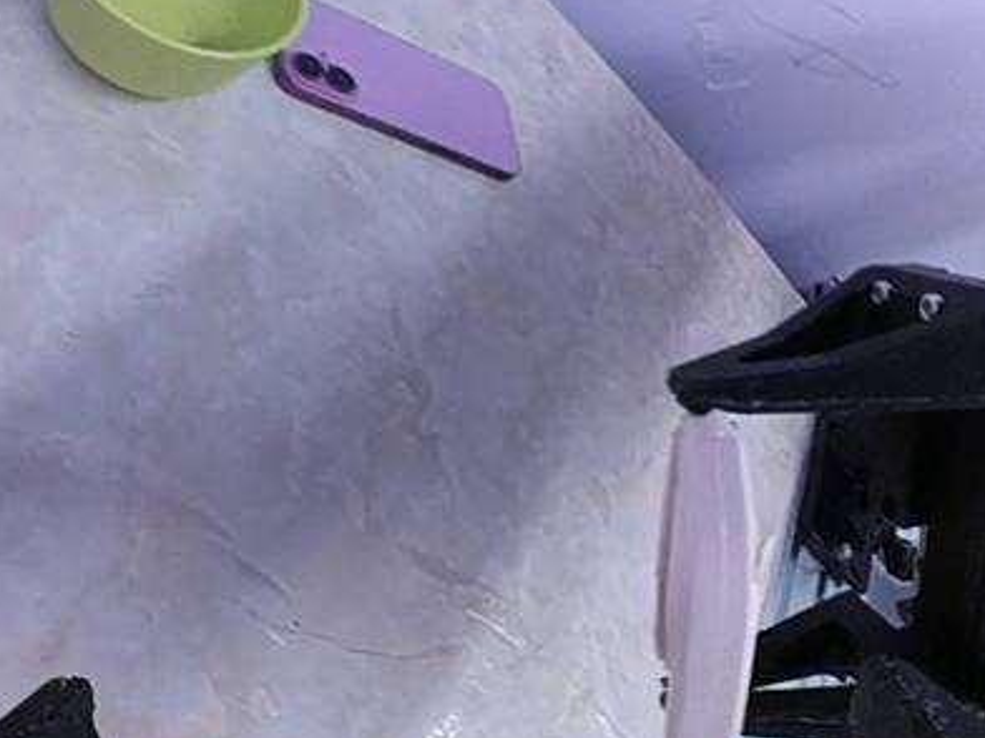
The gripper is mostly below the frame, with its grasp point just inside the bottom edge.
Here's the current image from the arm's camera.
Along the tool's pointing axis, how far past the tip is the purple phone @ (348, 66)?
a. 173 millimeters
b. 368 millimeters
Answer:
b.
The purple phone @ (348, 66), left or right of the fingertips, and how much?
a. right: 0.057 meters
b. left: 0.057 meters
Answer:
b.
